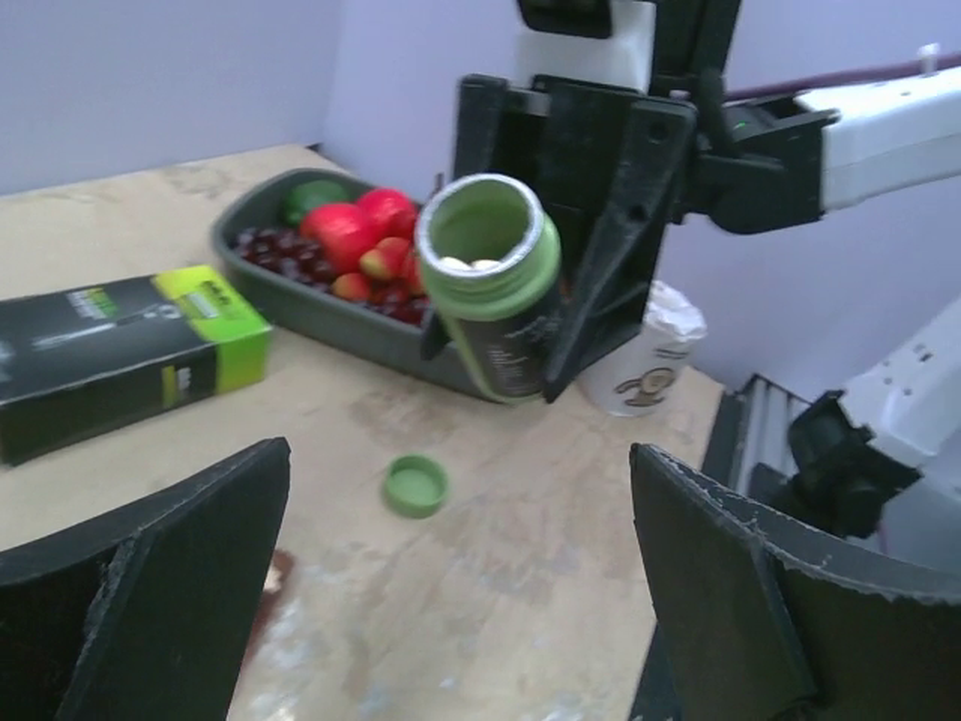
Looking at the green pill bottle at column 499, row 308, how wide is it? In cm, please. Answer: 4.7
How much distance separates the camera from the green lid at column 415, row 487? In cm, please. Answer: 45.0
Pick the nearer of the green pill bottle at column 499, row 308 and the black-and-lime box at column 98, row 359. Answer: green pill bottle
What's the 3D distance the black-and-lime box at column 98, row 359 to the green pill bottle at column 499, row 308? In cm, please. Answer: 32.0
